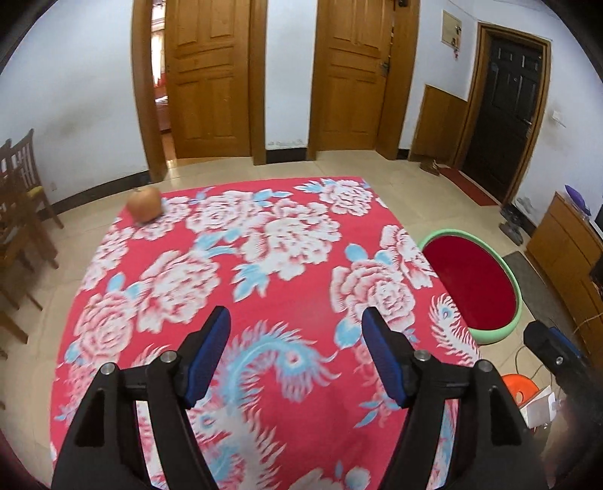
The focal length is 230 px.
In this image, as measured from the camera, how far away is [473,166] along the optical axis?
2.060 metres

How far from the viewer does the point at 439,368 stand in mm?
64

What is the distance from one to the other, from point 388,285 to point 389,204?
52.62 inches

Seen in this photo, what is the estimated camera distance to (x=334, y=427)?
0.528ft

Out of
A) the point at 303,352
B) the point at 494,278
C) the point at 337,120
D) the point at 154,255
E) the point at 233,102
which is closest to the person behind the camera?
the point at 303,352

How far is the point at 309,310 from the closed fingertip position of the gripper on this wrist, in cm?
13.0

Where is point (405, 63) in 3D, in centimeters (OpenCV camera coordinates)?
(96.8, -169.4, 142.8)

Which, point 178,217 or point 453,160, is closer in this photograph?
point 178,217

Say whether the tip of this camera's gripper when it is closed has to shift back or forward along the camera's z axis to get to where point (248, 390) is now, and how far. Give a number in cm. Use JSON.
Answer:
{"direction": "forward", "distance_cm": 5.4}

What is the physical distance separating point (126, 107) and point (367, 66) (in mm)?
2075

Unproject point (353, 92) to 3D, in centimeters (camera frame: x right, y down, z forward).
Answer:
(51.3, -147.0, 177.2)

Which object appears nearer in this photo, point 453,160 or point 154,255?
point 154,255

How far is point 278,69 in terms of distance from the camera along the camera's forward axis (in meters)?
1.300

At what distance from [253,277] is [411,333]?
0.203 meters

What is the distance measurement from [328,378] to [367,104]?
2389 millimetres

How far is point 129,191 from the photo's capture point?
1513mm

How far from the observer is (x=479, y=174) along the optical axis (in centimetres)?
200.4

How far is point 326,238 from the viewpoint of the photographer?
347mm

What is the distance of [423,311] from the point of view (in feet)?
0.835

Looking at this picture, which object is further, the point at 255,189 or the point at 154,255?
the point at 255,189

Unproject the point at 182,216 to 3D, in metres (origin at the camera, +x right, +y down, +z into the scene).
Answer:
(-0.210, -0.060, 0.377)

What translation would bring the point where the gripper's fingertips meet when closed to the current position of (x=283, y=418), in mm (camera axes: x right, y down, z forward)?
(-13, 116, 36)

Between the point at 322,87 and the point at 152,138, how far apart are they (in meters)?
1.382

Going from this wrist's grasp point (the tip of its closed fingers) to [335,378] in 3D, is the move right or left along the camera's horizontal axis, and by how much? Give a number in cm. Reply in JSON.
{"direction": "right", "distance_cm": 3.5}

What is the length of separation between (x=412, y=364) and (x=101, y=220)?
191.6cm

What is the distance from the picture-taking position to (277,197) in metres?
0.424

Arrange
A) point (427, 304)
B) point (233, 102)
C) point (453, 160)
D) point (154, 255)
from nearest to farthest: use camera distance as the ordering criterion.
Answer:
point (427, 304), point (154, 255), point (233, 102), point (453, 160)
